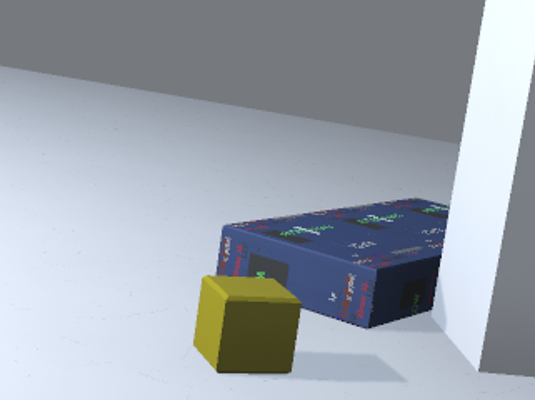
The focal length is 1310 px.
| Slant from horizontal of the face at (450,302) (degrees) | 90 |
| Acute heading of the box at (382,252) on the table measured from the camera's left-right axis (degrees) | 54 |
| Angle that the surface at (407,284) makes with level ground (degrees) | 90 |
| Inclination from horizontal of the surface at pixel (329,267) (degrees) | 89 |
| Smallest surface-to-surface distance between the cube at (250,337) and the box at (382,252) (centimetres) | 6.3 |
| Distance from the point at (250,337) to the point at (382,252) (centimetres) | 12.7 |
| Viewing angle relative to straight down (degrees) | 79 |
